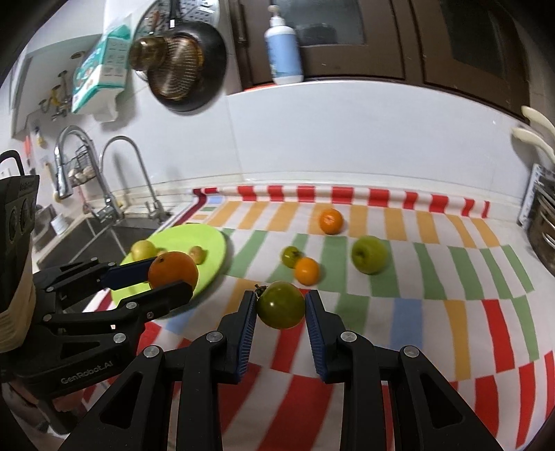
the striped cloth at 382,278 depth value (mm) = 256
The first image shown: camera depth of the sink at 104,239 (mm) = 514
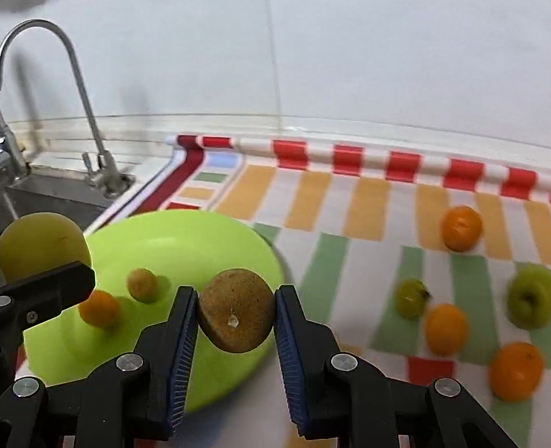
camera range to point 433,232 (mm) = 323
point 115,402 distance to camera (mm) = 60
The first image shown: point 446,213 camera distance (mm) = 346
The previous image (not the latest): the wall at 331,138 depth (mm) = 370
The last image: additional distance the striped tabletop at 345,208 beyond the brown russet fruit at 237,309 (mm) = 256
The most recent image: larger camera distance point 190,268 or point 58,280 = point 190,268
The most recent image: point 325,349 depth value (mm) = 87
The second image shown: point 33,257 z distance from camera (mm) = 126
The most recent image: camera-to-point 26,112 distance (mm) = 556
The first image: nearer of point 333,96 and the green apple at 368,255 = green apple at 368,255
